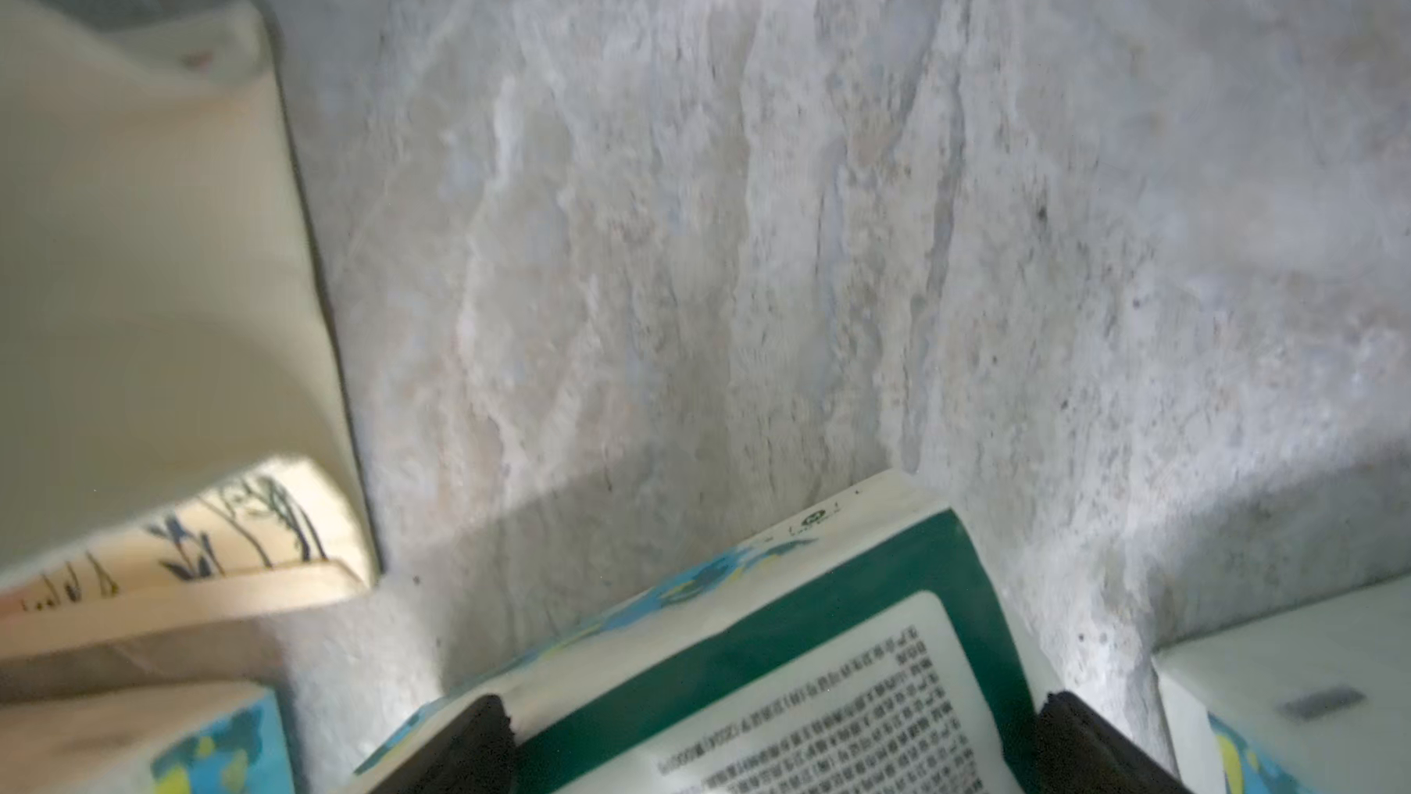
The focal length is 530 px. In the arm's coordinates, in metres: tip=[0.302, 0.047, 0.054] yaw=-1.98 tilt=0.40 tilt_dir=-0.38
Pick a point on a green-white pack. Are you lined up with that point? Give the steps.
Green-white pack: at (770, 690)
Going straight down, the gripper lands at: (767, 724)
Offset right in the image ≈ 0.000 m
Offset up in the image ≈ 0.012 m
Image right, in the arm's axes = (cos(yaw), sin(yaw)) = (cos(-1.98), sin(-1.98)) = (-0.398, -0.917)
Image up, in the arm's axes = (-sin(yaw), cos(yaw)) = (0.917, -0.398)
Move = offset right × image right + offset up × image up = 0.000 × (-0.398, -0.917) + 0.012 × (0.917, -0.398) = (0.011, -0.005) m
Goal = tip + move = (0.302, 0.047) + (0.011, -0.005) = (0.313, 0.042) m
Distance to move = √(0.011² + (-0.005)²) = 0.012 m
Lined up (within 0.02 m)? 0.012 < 0.02, so yes
